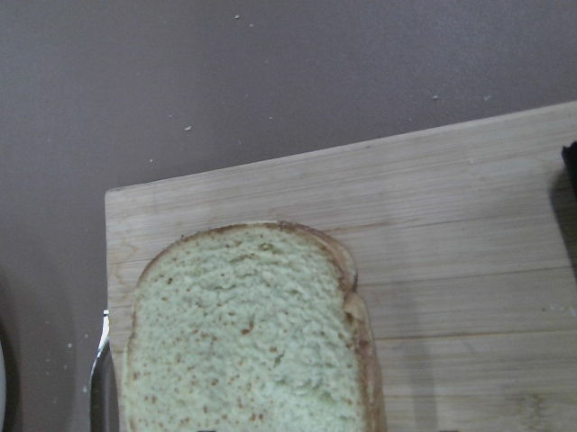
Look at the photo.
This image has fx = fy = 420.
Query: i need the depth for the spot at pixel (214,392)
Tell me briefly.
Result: 0.175m.
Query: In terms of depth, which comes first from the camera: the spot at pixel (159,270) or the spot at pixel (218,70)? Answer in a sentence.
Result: The spot at pixel (159,270) is nearer.
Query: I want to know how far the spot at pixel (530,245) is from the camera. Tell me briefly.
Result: 0.168m.
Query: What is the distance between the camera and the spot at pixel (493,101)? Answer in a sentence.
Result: The spot at pixel (493,101) sits about 0.191m away.
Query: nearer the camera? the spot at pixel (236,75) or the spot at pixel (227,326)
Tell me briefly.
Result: Closer: the spot at pixel (227,326)
